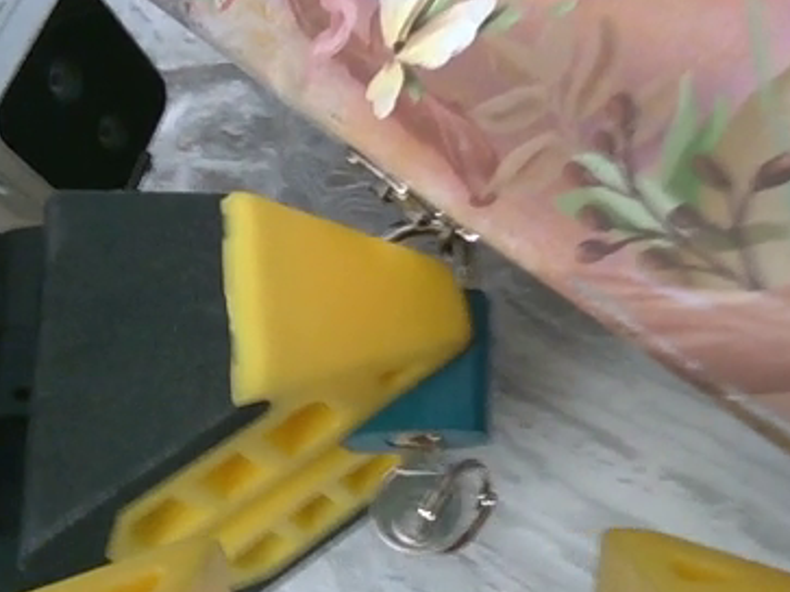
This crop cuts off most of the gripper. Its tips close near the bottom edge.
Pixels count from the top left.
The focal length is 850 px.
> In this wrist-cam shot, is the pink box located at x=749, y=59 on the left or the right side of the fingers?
right
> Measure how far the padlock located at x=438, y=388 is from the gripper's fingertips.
40 mm
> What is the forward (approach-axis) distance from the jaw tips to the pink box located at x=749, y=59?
22 mm
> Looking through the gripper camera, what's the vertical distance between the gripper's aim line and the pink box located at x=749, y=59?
52 mm up
